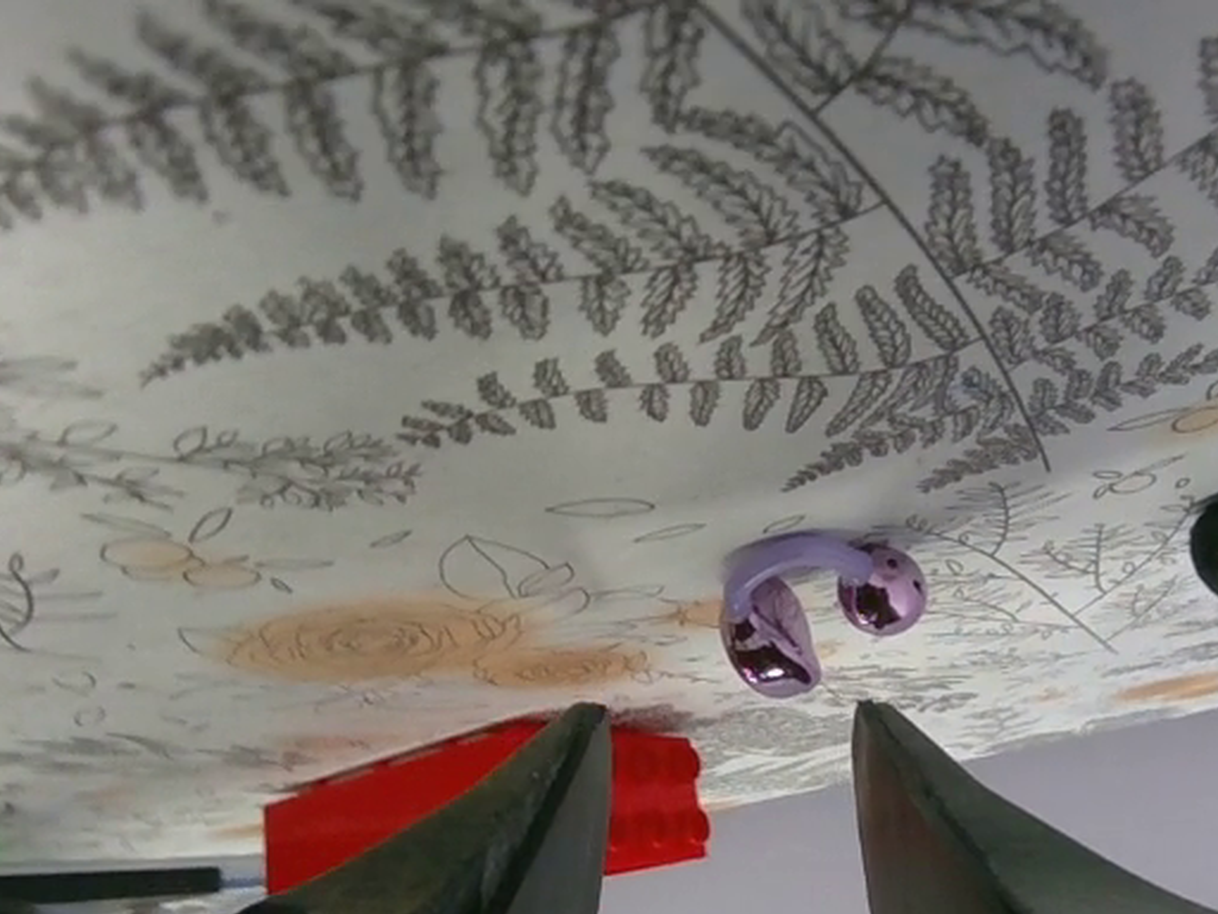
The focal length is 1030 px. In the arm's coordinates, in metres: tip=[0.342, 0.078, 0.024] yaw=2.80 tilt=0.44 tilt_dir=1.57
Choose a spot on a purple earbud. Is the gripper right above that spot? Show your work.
Purple earbud: at (793, 608)
Going straight down, the gripper lands at: (722, 667)
Gap right in the image ≈ 0.011 m
Gap up in the image ≈ 0.002 m
Image right, in the arm's axes = (cos(yaw), sin(yaw)) = (cos(2.80), sin(2.80)) = (-0.942, 0.335)
Image up, in the arm's axes = (-sin(yaw), cos(yaw)) = (-0.335, -0.942)
Move = gap right * image right + gap up * image up = 0.011 * (-0.942, 0.335) + 0.002 * (-0.335, -0.942) = (-0.011, 0.002) m
New position = tip + move = (0.342, 0.078) + (-0.011, 0.002) = (0.331, 0.080) m
Distance to move = sqrt((-0.011)^2 + 0.002^2) = 0.011 m
Lined up (within 0.02 m)? 0.011 < 0.02, so yes
